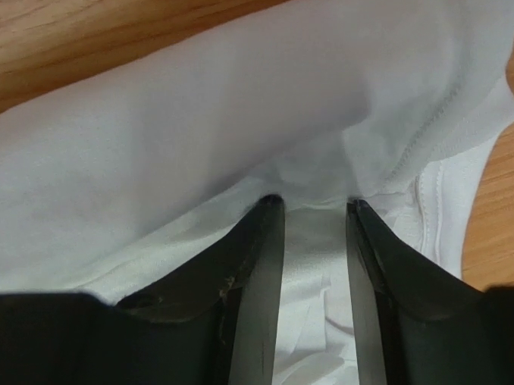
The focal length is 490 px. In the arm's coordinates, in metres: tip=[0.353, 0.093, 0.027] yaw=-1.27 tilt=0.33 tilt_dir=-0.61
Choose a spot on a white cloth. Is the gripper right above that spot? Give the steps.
White cloth: at (336, 100)
Going straight down, the gripper lands at: (305, 186)
Offset right in the picture ≈ 0.005 m
Offset up in the picture ≈ 0.042 m
Picture right, in the arm's axes = (cos(yaw), sin(yaw)) = (cos(-1.27), sin(-1.27)) = (0.296, -0.955)
Picture up, in the arm's axes = (-sin(yaw), cos(yaw)) = (0.955, 0.296)
Move = offset right × picture right + offset up × picture up = 0.005 × (0.296, -0.955) + 0.042 × (0.955, 0.296) = (0.042, 0.008) m
Goal = tip + move = (0.353, 0.093) + (0.042, 0.008) = (0.395, 0.101) m
Distance to move = √(0.042² + 0.008²) = 0.043 m
Lined up (within 0.02 m)? 0.043 ≥ 0.02, so no
